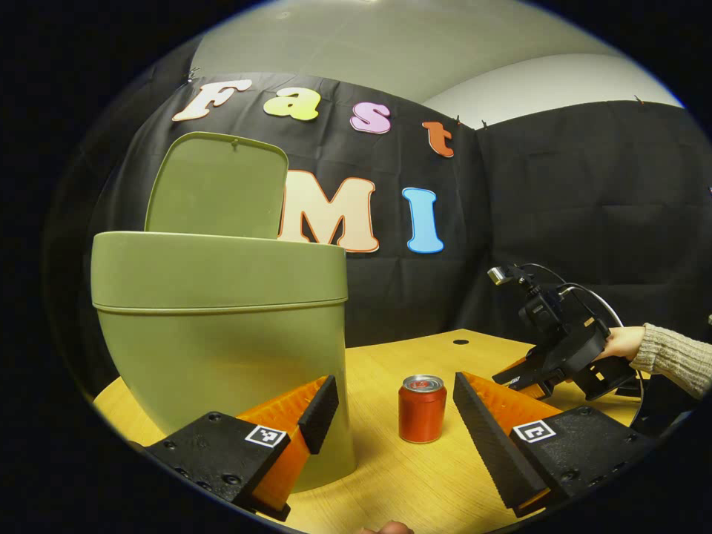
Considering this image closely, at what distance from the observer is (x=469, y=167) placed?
3.126 feet

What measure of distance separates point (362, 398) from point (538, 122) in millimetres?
1425

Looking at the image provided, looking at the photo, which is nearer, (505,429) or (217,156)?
(505,429)

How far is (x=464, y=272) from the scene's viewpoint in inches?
35.29

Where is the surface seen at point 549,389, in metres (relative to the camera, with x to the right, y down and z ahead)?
(0.235, 0.177, 0.184)

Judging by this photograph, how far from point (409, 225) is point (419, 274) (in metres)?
0.205

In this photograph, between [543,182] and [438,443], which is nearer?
[438,443]

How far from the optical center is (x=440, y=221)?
87.1cm

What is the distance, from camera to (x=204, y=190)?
0.762ft

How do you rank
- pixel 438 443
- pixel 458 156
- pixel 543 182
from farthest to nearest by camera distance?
pixel 458 156 > pixel 543 182 > pixel 438 443

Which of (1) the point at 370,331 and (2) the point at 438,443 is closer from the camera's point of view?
(2) the point at 438,443

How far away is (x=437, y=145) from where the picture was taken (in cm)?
92.2

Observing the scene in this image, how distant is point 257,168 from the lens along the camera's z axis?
27.0 cm

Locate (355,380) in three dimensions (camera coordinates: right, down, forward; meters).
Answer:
(-0.009, 0.272, 0.450)

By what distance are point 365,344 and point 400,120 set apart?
105.7 cm

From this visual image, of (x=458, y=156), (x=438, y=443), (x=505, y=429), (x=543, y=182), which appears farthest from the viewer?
(x=458, y=156)

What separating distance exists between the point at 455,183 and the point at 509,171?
302 millimetres

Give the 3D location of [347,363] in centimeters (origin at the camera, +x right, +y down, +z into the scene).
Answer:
(-2.9, 27.8, 56.0)

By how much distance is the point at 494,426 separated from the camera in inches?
2.49

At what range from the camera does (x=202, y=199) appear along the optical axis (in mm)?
233

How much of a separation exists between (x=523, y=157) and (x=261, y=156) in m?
1.118

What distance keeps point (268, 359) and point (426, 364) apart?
50.2cm

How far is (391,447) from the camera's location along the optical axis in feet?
0.712
